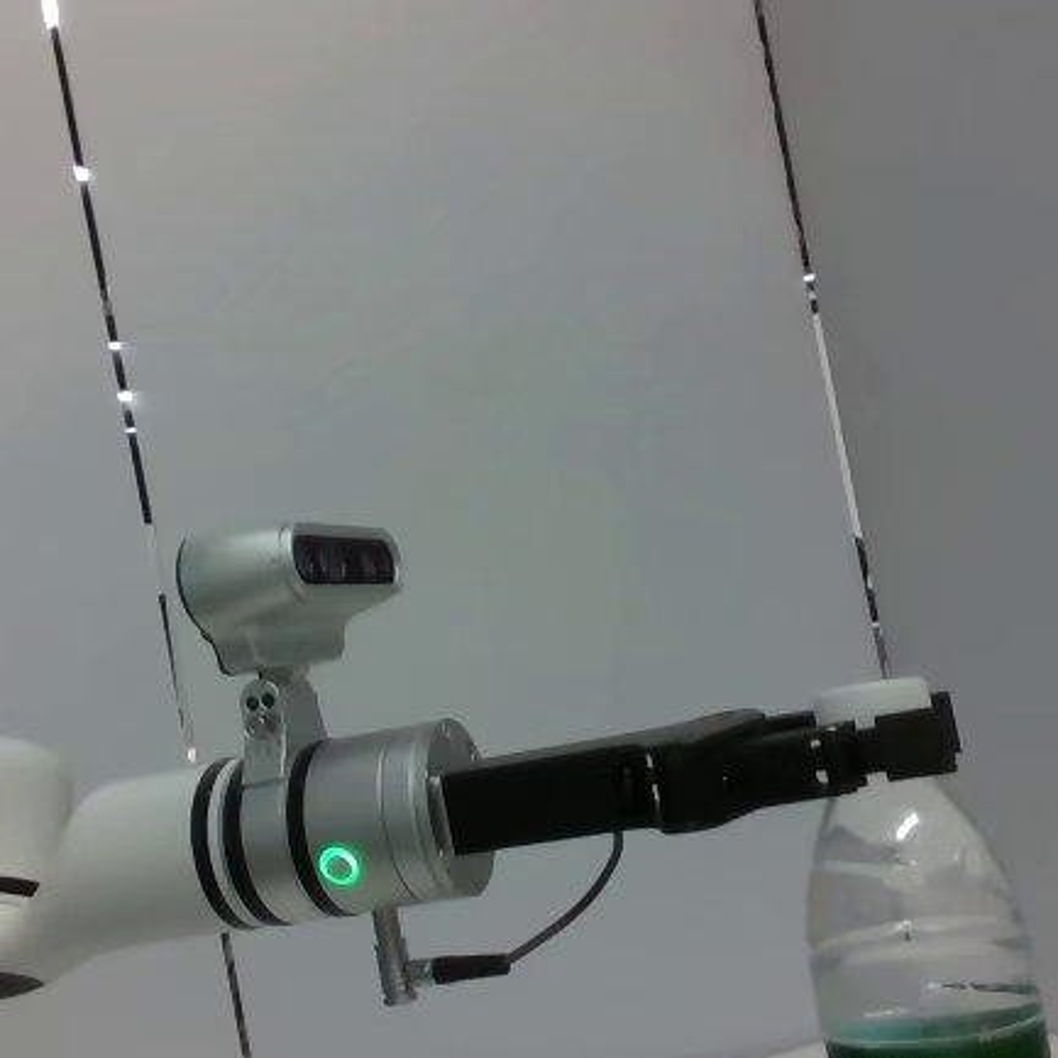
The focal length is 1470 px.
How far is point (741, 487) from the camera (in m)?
0.864
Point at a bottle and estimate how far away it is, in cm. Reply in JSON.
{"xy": [924, 978], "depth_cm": 40.5}
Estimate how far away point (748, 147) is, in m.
0.878
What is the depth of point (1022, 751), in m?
0.774
